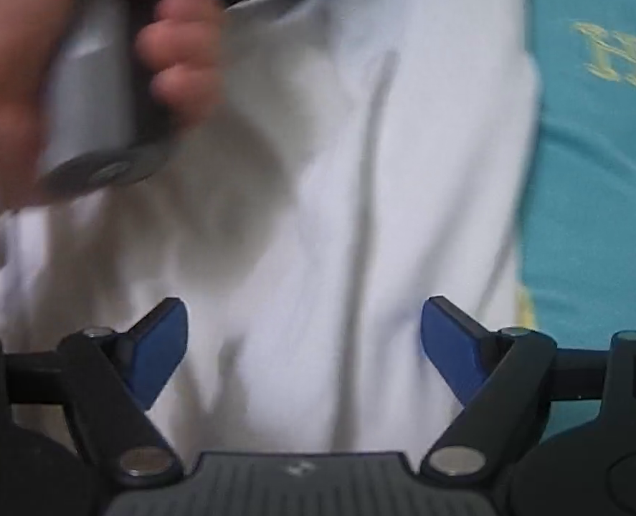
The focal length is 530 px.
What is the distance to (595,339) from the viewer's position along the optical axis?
0.170 m

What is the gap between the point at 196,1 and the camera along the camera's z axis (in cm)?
17.6

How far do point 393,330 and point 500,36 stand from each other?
0.149m

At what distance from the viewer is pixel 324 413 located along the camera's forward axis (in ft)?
0.518

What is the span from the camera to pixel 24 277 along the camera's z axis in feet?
0.717

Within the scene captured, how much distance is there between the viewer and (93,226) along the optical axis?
223 millimetres

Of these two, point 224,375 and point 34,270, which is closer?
point 224,375

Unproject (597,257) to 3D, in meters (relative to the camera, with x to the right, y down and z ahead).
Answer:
(0.109, 0.003, 0.189)

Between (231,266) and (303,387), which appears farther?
(231,266)

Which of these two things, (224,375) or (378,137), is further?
(378,137)

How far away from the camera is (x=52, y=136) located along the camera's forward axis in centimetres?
14.6

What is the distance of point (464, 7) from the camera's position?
240 millimetres

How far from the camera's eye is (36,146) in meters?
0.147

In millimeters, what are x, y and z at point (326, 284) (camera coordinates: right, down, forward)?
(3, 9, 181)

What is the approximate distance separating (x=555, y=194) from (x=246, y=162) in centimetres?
13.3

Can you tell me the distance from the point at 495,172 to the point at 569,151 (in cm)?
4.7

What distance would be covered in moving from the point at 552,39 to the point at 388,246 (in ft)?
0.554
